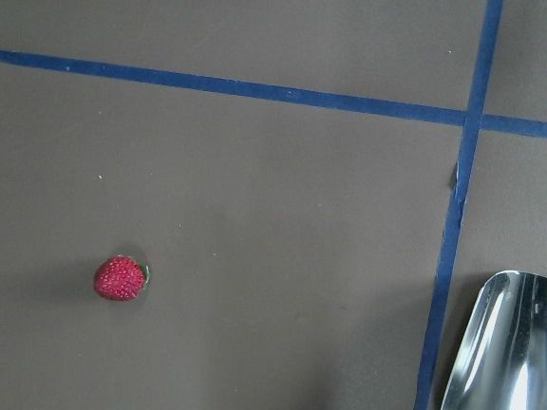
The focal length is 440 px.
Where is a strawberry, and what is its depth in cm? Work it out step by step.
Position in the image: (121, 277)
Endpoints: (99, 268), (140, 289)
Size in the image = √((140 − 99)² + (289 − 268)²) = 46 px
Physical size ≈ 3.0 cm
Depth = focal length × physical size / size in the image = 440 × 3.0 / 46 = 28.7 cm
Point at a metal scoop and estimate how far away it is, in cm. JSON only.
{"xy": [526, 391], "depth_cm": 27.0}
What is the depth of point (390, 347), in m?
0.298
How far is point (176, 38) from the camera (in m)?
0.307
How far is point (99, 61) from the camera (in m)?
0.315
